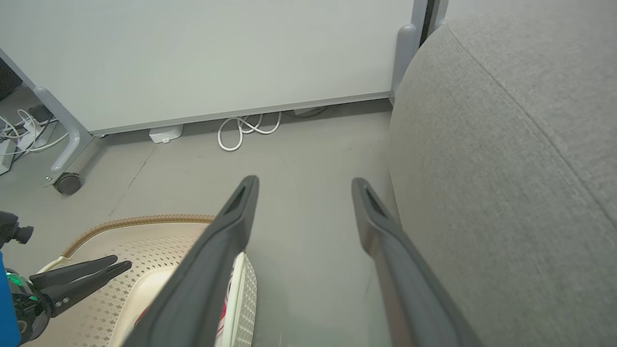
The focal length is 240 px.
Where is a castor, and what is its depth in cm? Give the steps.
Location: (68, 183)
Edges: (60, 192), (77, 174)
Size in pixels = √((77 − 60)² + (192 − 174)²) = 25 px
Actual size ≈ 6.5 cm
Depth = focal length × actual size / size in pixels = 240 × 6.5 / 25 = 62.4 cm
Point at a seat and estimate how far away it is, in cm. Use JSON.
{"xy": [506, 169], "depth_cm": 14.6}
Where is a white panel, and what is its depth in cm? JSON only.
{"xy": [217, 58], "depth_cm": 55.6}
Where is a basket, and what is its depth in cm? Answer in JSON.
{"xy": [145, 220], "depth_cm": 35.6}
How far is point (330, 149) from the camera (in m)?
0.633
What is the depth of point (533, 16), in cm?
20.5
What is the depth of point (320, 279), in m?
0.421
